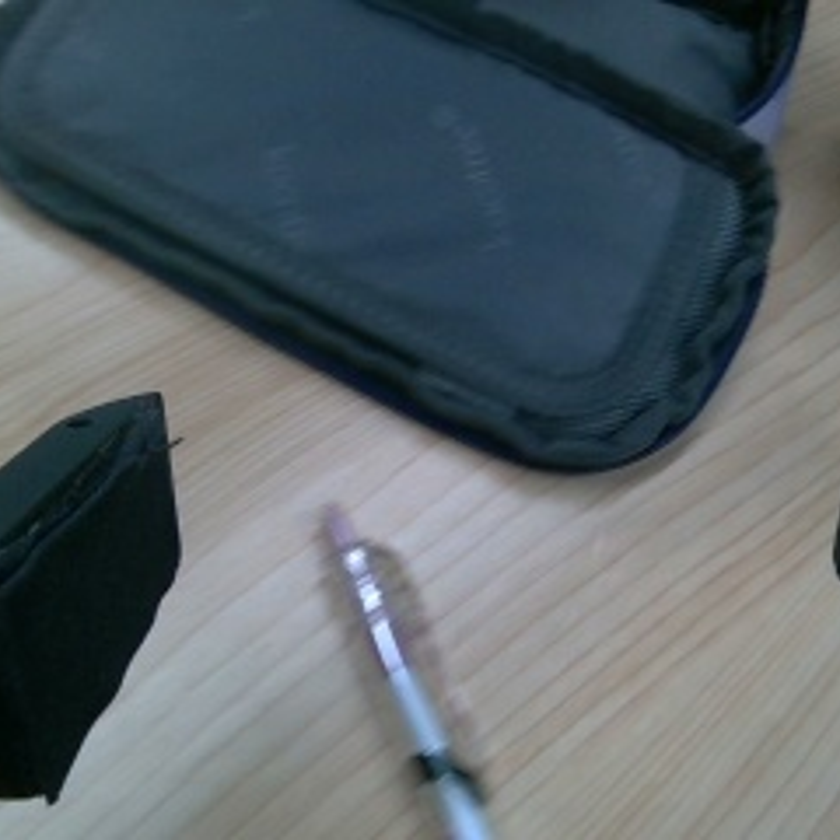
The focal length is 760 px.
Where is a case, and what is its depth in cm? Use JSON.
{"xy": [390, 211], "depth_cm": 19.6}
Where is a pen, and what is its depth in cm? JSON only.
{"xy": [397, 673], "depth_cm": 15.4}
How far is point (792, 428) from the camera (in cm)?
20.7
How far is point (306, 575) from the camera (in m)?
0.164
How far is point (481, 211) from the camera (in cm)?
19.8
